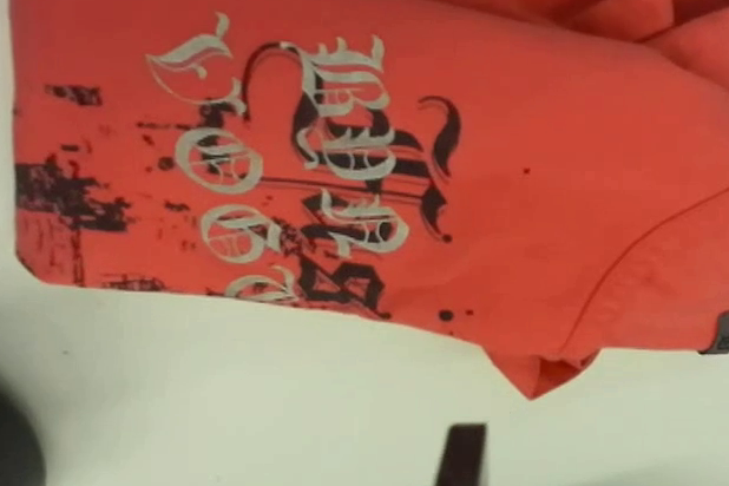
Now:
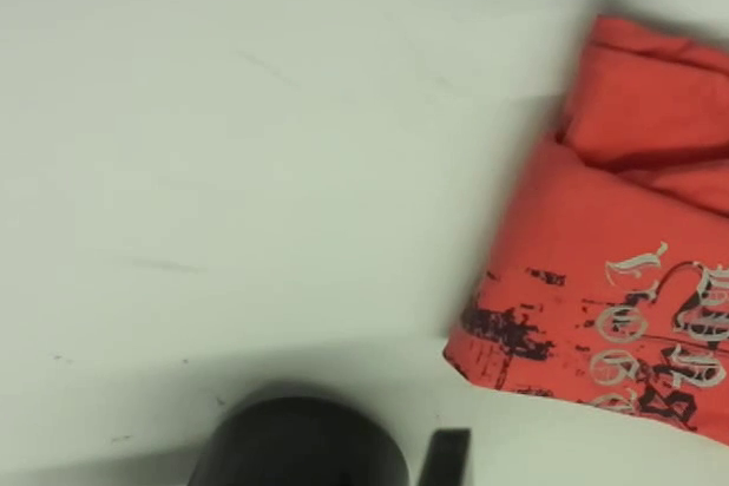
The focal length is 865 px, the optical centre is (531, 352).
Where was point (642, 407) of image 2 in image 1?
[307, 293]
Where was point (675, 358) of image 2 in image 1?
[328, 212]
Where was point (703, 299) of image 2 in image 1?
[319, 104]
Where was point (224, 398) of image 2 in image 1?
out of view
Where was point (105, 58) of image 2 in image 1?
out of view
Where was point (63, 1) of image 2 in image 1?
out of view
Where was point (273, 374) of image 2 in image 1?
out of view
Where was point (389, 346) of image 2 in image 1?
out of view
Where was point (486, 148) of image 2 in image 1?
out of view
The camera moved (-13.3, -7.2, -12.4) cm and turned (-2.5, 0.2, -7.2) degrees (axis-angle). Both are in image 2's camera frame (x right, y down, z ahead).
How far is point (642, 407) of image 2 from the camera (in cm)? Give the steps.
Same point in image 1: (307, 293)
Lens distortion: small
Corrected for the turn = (307, 293) rotated by (2.5, -0.2, 7.2) degrees = (314, 227)
Disparity in x = 314 − 642 = -328 px
Pixels from centre = 314 − 531 = -217 px
Depth = (focal length × move right − pixels from centre × move ahead) / disparity = (865 × (-13.3) − (-217) × (-12.4)) / (-328) = (-11504.5 − 2690.8) / (-328) = -14195.3 / (-328) = 43.3 cm
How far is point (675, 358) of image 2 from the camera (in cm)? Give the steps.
Same point in image 1: (328, 212)
Lens distortion: small
Corrected for the turn = (328, 212) rotated by (2.5, -0.2, 7.2) degrees = (345, 148)
Disparity in x = 345 − 675 = -330 px
Pixels from centre = 345 − 531 = -186 px
Depth = (focal length × move right − pixels from centre × move ahead) / disparity = (865 × (-13.3) − (-186) × (-12.4)) / (-330) = (-11504.5 − 2306.4) / (-330) = -13810.9 / (-330) = 41.9 cm
